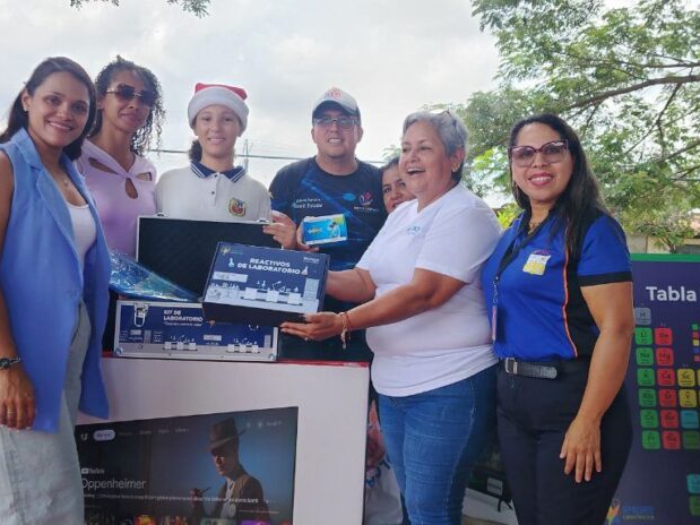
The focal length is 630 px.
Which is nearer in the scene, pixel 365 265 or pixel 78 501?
pixel 78 501

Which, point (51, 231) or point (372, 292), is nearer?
point (51, 231)

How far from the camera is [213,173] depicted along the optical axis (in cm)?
262

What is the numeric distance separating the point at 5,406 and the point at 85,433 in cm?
57

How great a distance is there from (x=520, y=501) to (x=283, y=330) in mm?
867

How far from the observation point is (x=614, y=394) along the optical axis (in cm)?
164

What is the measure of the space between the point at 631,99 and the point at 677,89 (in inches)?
17.1

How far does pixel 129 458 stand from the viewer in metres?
2.08

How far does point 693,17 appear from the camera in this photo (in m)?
5.53

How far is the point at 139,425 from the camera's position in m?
2.08

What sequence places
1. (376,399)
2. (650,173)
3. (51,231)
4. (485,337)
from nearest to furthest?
1. (51,231)
2. (485,337)
3. (376,399)
4. (650,173)

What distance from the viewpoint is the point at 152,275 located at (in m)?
2.18

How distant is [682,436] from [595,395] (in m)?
1.47

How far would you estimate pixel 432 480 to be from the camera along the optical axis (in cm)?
191

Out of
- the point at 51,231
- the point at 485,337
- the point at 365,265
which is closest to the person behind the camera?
the point at 51,231

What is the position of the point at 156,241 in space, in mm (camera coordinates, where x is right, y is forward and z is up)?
(-686, 2236, 74)

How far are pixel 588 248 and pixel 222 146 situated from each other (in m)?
1.56

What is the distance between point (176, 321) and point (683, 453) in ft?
7.33

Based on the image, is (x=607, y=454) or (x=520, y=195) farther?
(x=520, y=195)

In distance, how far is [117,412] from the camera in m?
2.06

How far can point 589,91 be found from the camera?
5.79 metres

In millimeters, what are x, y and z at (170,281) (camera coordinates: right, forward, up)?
(-646, 2262, -67)

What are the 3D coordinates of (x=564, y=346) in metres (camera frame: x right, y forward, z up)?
(0.57, 1.69, -0.22)
